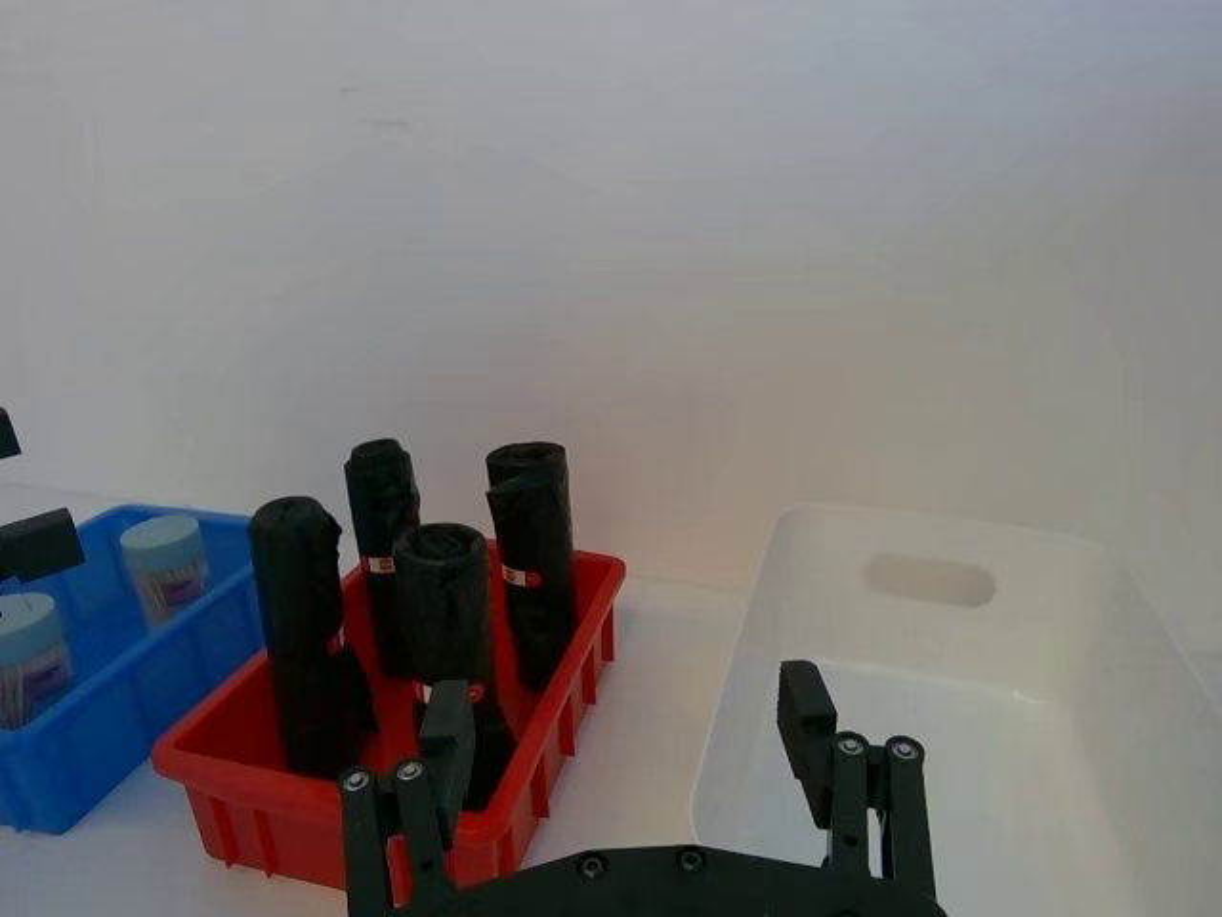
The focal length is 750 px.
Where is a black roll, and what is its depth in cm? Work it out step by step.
Location: (527, 472)
Edges: (502, 569), (572, 564)
Span in pixels = √((572 − 502)² + (569 − 564)²) = 70 px
Actual span ≈ 4.3 cm
Depth = focal length × actual span ÷ span in pixels = 750 × 4.3 ÷ 70 = 46.1 cm
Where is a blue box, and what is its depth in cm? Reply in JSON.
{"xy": [138, 677], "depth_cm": 42.3}
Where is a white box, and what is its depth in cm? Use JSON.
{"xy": [999, 644], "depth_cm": 46.1}
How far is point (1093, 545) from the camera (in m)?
0.42
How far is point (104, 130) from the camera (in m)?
0.61
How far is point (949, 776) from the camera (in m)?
0.41
